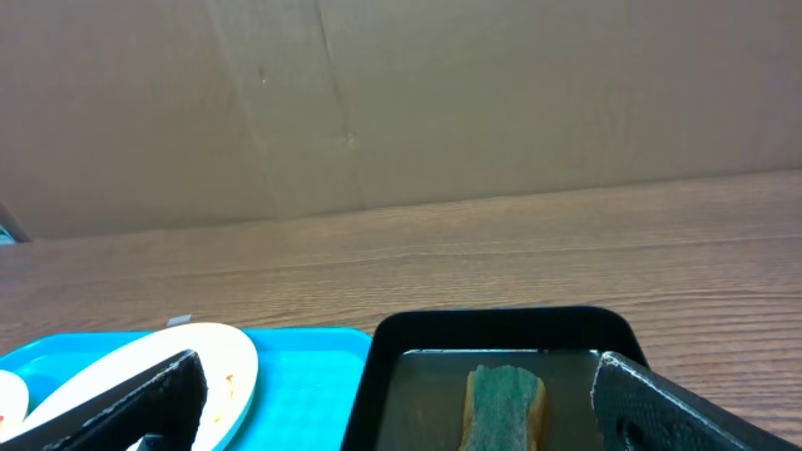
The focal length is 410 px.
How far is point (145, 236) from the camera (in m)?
0.719
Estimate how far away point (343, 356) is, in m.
0.361
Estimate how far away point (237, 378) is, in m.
0.345
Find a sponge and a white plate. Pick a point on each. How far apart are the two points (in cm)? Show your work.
Sponge: at (505, 393), depth ≈ 26.4 cm
White plate: at (223, 348), depth ≈ 37.1 cm
Difference across the image ≈ 23.0 cm
Depth difference = 37.1 - 26.4 = 10.7 cm
Total distance = √(difference across the image² + depth difference²) = √(23.0² + 10.7²) = 25.4 cm
